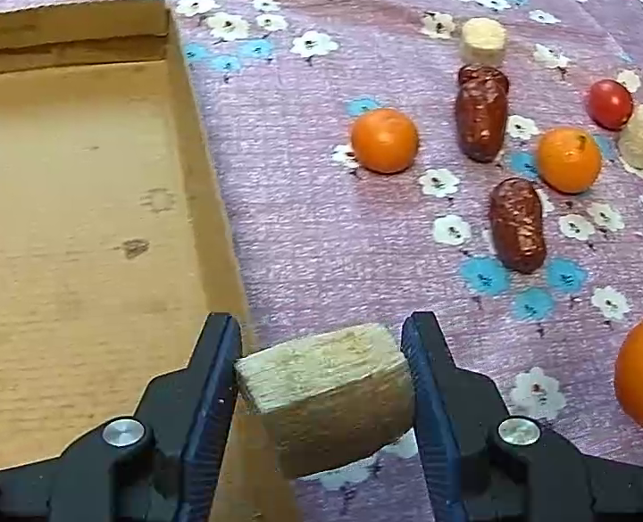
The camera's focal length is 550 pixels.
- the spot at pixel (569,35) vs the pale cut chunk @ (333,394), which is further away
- The spot at pixel (569,35).
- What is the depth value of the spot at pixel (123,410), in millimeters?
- About 180 millimeters.
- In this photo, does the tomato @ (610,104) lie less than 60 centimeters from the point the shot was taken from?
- Yep.
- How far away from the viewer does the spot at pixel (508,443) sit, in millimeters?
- About 79 millimeters.
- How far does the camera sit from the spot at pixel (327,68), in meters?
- About 0.311 meters.
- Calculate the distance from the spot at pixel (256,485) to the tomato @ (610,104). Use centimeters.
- About 28.7 centimeters.
